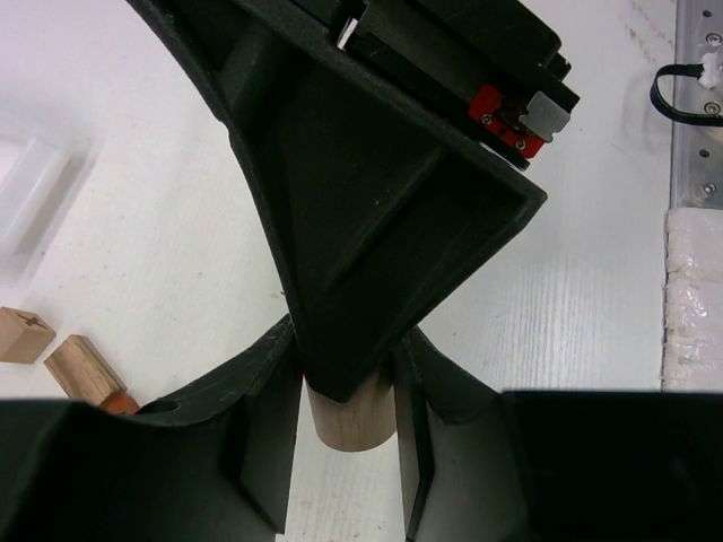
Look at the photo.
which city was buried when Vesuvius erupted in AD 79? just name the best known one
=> Pompeii
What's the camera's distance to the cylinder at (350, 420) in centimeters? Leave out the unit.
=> 13.2
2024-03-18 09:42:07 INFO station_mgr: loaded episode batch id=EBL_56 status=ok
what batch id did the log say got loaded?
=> The log shows batch id EBL_56 was loaded.
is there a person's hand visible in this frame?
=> No, no hand visible
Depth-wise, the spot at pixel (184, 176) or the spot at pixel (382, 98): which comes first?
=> spot at pixel (382, 98)
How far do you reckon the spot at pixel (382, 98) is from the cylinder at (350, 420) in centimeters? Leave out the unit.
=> 9.2
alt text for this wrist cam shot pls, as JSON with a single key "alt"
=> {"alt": "Black robot gripper over a white surface holding a rounded wooden piece, with small wooden blocks to the left"}
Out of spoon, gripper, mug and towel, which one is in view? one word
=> Gripper
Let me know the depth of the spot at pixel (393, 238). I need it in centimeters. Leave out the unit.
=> 10.0
